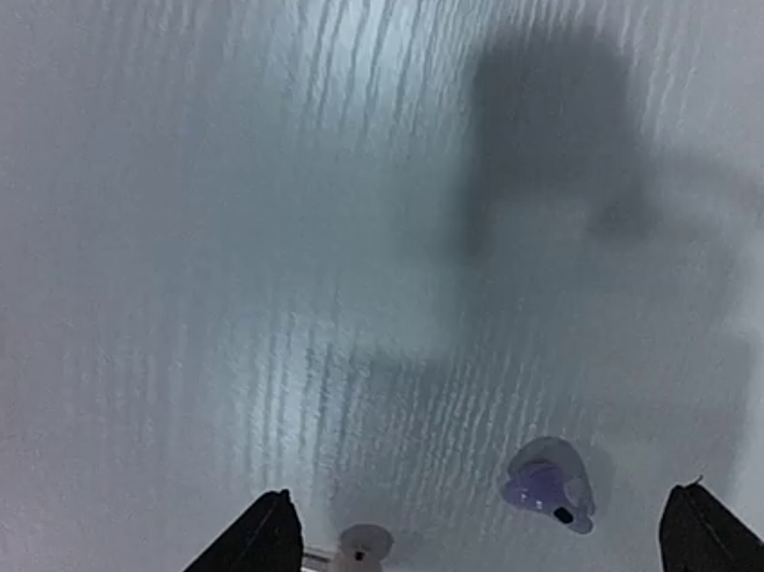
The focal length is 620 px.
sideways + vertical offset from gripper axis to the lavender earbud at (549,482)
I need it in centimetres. right: 1.9, down: 4.0
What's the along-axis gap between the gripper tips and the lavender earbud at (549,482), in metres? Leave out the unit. 0.043
